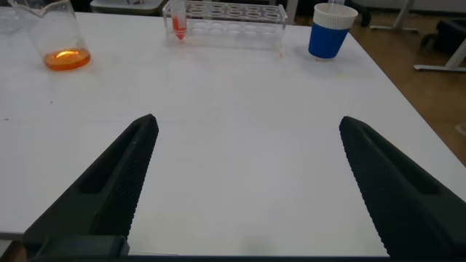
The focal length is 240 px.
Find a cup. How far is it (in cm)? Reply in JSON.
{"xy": [337, 19], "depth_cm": 41.8}
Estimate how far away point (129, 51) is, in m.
0.475
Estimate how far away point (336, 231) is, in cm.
23.2
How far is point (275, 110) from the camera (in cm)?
36.0
